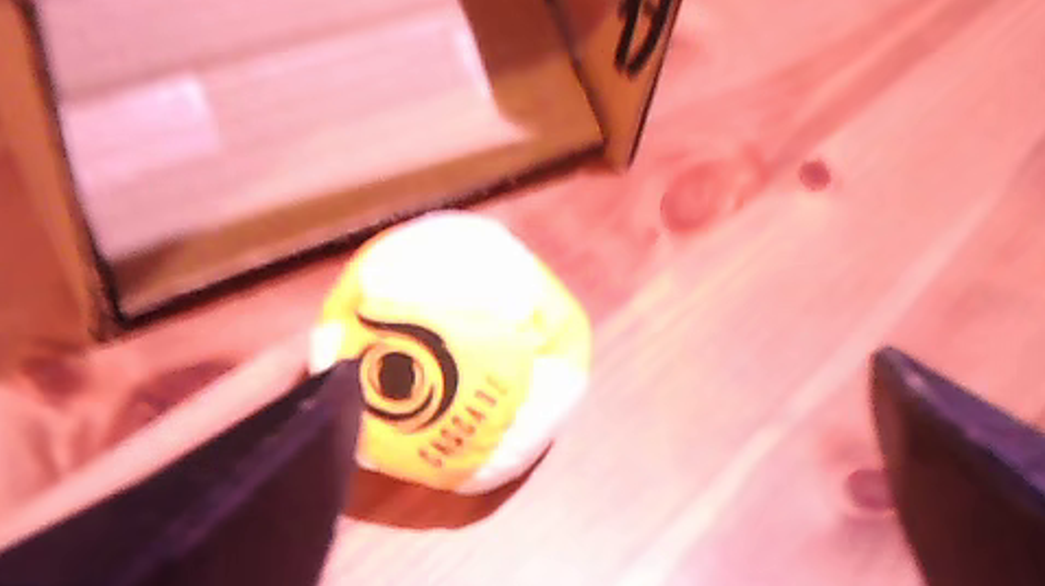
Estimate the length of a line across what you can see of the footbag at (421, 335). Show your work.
Actual span ≈ 5.5 cm
Endpoints: (349, 263), (542, 456)
Span in the image = √((542 - 349)² + (456 - 263)²) = 273 px
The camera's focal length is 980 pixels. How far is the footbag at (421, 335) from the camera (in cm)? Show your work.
Depth = focal length · actual span / span in the image = 980 · 5.5 / 273 = 19.7 cm
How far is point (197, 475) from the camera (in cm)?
9.5
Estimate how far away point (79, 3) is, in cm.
24.1
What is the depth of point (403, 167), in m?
0.266
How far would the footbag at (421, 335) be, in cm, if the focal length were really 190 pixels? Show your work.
Depth = focal length · actual span / span in the image = 190 · 5.5 / 273 = 3.8 cm
